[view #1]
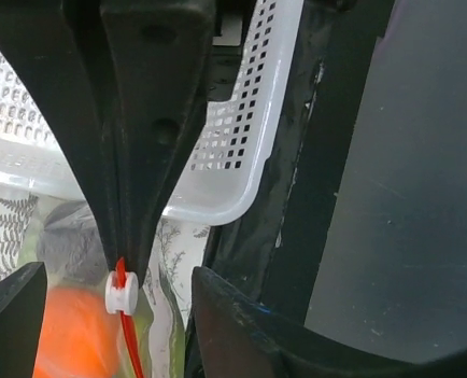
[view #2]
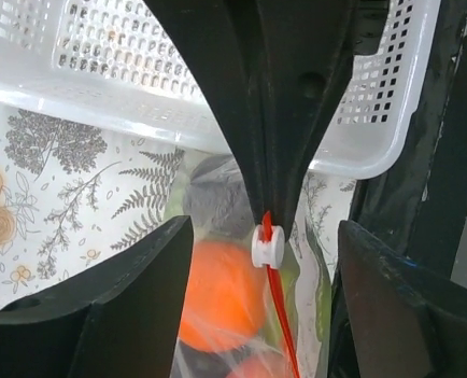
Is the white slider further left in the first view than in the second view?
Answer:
yes
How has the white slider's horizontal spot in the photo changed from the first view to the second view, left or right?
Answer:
right
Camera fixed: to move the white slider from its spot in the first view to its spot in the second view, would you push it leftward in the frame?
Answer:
no
